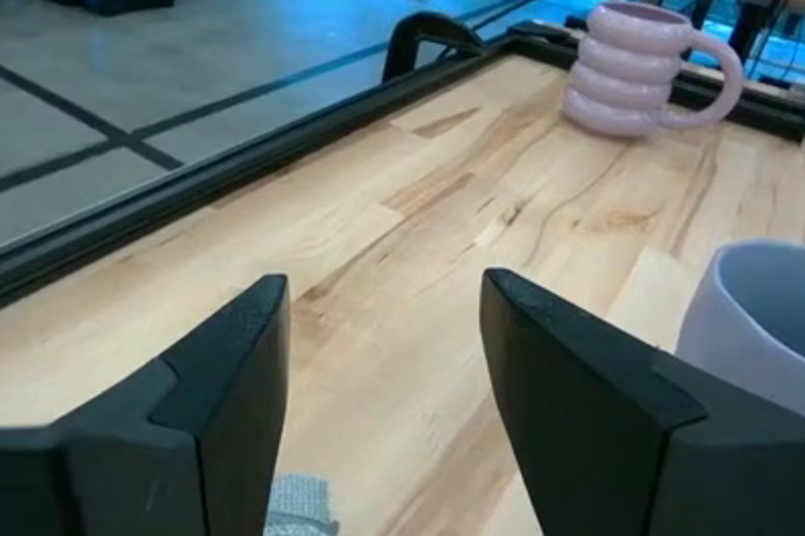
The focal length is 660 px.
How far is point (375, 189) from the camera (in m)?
0.453
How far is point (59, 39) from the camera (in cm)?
295.1
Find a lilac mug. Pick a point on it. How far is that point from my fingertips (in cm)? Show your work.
Where the fingertips would meet: at (382, 300), depth ~ 11.0 cm
Lilac mug: at (628, 65), depth ~ 55.4 cm
Forward = object depth - fingertip depth = 55.4 - 11.0 = 44.4 cm
Right of the fingertips ~ 25.0 cm
Down from the fingertips ~ -12.1 cm
Total distance = sqrt(forward**2 + right**2 + down**2) = sqrt(44.4**2 + 25.0**2 + (-12.1)**2) = 52.4 cm
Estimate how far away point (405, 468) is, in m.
0.260
